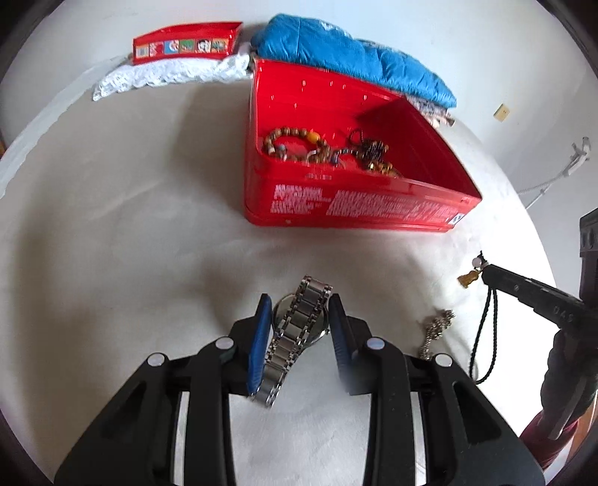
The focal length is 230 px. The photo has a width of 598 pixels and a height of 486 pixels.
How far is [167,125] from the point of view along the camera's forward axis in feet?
0.716

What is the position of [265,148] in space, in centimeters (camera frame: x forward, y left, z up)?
(22.6, 3.7, 10.3)

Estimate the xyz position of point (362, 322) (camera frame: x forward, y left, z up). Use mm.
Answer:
(94, -27, -33)

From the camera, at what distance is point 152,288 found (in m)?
0.135

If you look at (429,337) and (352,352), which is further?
(429,337)

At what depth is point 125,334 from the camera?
113 mm

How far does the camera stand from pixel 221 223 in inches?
6.86

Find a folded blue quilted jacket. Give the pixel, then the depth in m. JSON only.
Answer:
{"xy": [351, 56], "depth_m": 0.321}

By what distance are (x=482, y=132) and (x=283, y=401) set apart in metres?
1.278

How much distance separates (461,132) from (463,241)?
1.923ft

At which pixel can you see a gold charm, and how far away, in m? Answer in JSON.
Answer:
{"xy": [469, 279], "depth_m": 0.172}

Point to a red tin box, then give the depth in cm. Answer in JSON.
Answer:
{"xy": [359, 209], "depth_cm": 18.1}

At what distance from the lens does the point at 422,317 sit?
0.588 feet

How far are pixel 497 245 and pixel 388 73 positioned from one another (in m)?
0.388

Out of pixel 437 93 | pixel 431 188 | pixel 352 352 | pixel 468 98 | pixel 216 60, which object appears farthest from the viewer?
pixel 468 98

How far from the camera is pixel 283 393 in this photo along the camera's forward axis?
0.126 m

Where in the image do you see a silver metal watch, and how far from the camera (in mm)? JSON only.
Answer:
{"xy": [299, 329], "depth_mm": 113}

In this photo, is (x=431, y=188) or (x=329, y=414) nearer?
(x=329, y=414)

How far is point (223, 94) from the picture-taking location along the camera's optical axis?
278 millimetres

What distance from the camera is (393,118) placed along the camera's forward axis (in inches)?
12.78

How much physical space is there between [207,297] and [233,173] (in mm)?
118

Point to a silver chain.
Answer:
(435, 329)
